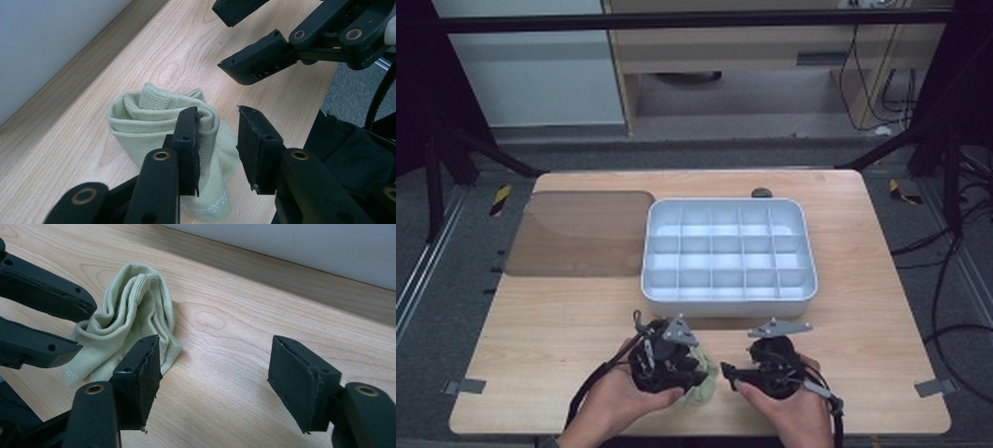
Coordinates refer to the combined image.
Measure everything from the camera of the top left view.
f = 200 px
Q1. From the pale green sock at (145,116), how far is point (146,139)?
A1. 1.2 cm.

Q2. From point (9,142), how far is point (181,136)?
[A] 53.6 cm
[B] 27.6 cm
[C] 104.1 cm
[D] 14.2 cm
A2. D

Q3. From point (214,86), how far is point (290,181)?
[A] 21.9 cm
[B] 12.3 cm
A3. B

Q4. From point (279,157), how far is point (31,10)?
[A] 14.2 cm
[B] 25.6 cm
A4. A

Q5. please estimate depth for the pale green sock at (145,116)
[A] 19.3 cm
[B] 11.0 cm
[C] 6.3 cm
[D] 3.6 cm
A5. B

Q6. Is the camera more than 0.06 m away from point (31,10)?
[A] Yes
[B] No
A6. A

